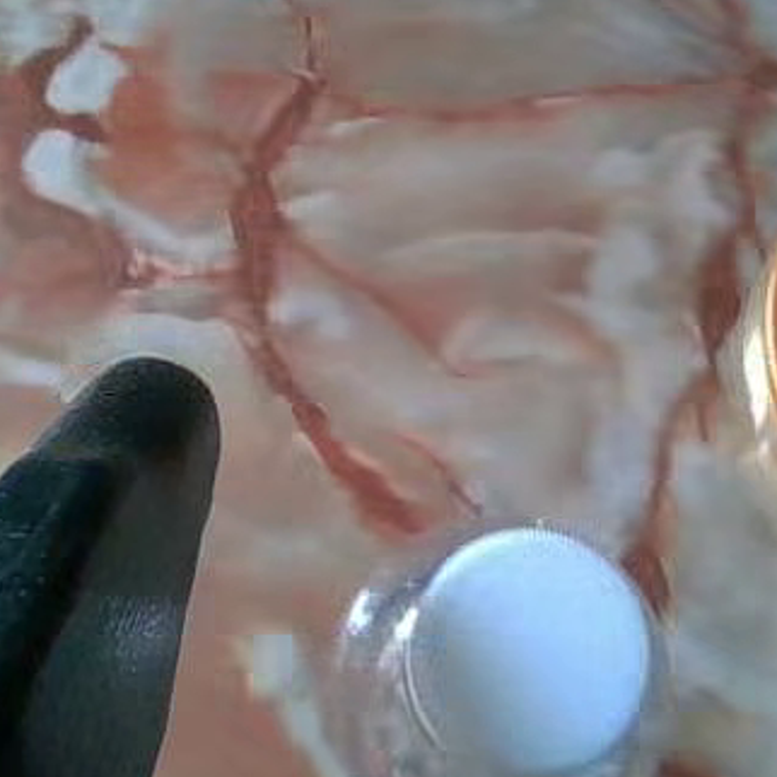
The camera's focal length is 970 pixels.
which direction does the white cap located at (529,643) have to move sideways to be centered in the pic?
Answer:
left
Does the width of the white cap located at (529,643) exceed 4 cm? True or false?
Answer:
false
